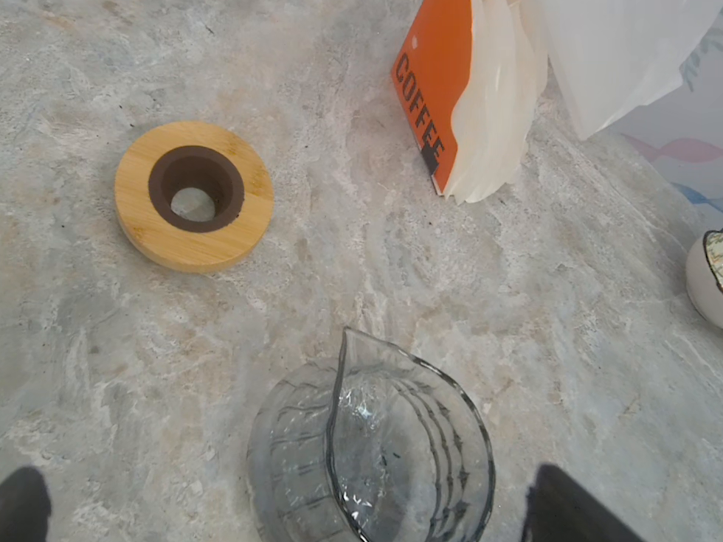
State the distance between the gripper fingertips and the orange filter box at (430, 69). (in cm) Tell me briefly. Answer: It measures 35.2 centimeters.
